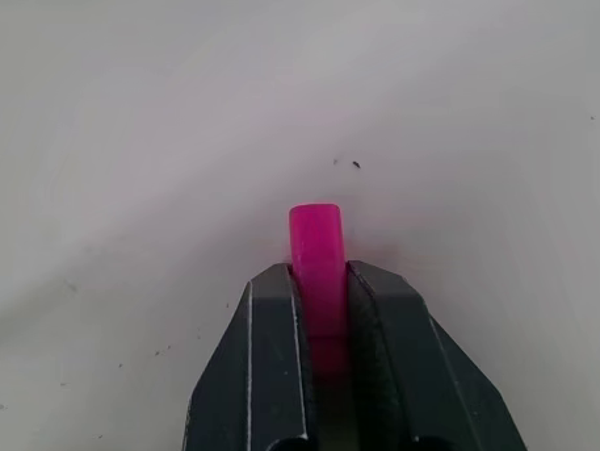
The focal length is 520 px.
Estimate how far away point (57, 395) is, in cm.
9.8
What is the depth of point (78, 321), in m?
0.10
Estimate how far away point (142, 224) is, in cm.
11.1
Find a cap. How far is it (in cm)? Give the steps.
Position in the image: (315, 249)
Opposite edges: (314, 205), (327, 376)
Span in the image = sqrt((327 - 314)**2 + (376 - 205)**2) = 171 px
Physical span ~ 3.0 cm
Distance from the camera = focal length * physical span / span in the image = 520 * 3.0 / 171 = 9.1 cm
